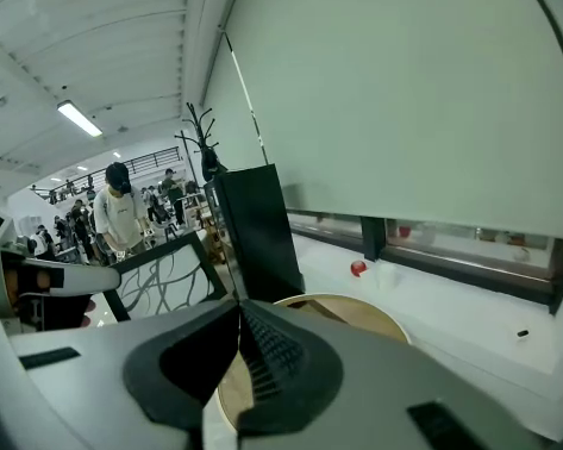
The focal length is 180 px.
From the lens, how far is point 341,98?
0.73m

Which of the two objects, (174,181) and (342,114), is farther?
(174,181)

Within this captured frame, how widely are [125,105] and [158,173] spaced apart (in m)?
2.68

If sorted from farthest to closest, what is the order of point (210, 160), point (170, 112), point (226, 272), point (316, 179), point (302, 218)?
point (170, 112) → point (226, 272) → point (302, 218) → point (210, 160) → point (316, 179)

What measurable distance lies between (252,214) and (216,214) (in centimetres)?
27.4

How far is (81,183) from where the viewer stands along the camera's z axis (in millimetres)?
3051

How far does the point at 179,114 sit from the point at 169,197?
2003mm

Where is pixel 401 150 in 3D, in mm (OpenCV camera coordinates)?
(475, -275, 628)

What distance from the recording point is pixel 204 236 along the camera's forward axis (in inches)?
94.35

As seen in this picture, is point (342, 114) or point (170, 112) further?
point (170, 112)

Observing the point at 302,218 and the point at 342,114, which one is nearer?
the point at 342,114

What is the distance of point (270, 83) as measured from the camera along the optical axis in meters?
1.05

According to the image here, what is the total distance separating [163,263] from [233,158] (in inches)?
87.16

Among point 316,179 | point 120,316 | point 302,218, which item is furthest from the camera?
point 302,218

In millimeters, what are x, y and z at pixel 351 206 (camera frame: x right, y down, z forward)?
(373, -94, 951)

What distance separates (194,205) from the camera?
4087mm

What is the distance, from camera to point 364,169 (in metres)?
0.80

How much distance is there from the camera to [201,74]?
183.7cm

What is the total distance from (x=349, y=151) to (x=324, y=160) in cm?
17.9

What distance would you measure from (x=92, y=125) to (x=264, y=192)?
2.95 meters

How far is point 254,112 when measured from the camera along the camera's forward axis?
137.2 cm

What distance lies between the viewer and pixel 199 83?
2038mm

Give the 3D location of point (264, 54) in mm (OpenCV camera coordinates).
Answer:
(-59, -1177, 950)
